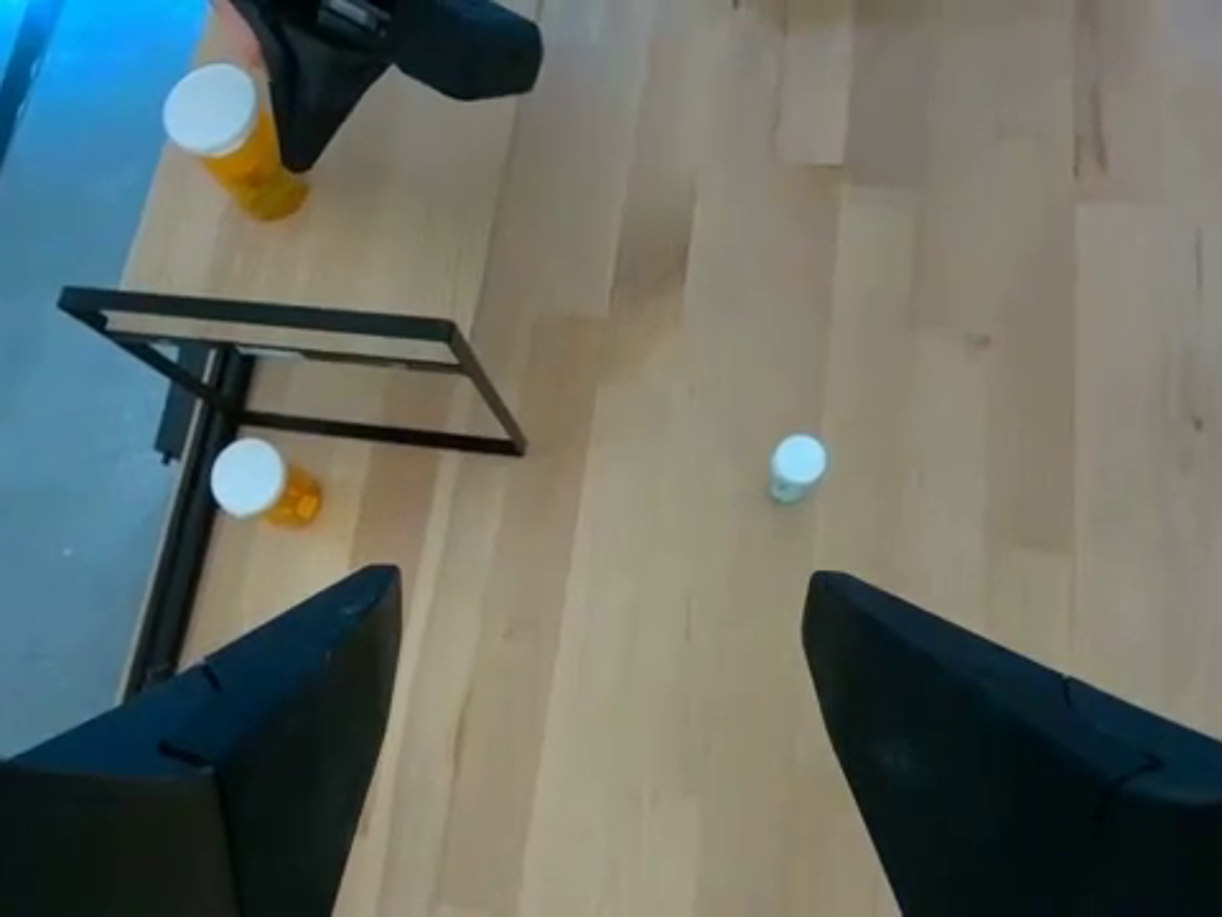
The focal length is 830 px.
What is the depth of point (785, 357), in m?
0.518
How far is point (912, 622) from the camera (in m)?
0.086
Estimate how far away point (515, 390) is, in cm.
54.2
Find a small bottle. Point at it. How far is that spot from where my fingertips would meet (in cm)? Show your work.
Where the fingertips would meet: at (607, 611), depth: about 11.0 cm
Small bottle: at (215, 118), depth: about 38.2 cm
Forward = object depth - fingertip depth = 38.2 - 11.0 = 27.2 cm
Right of the fingertips: about -15.7 cm
Down from the fingertips: about -18.2 cm
Straight-line distance = sqrt(forward^2 + right^2 + down^2) = sqrt(27.2^2 + (-15.7)^2 + (-18.2)^2) = 36.3 cm
